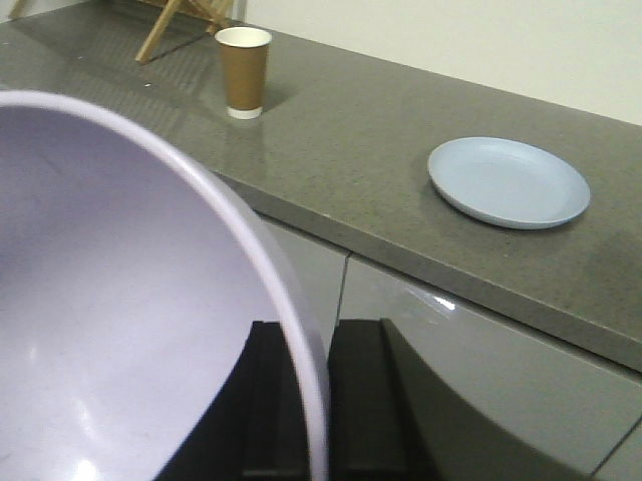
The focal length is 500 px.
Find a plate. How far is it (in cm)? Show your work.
Location: (505, 182)
Endpoints: (429, 167), (589, 200)
Apparent span = √((589 − 429)² + (200 − 167)²) = 163 px
Actual span ≈ 22.4 cm
Depth = focal length × actual span / apparent span = 500 × 22.4 / 163 = 68.7 cm
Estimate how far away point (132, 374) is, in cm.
15.8
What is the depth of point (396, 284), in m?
0.68
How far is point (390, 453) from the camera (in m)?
0.08
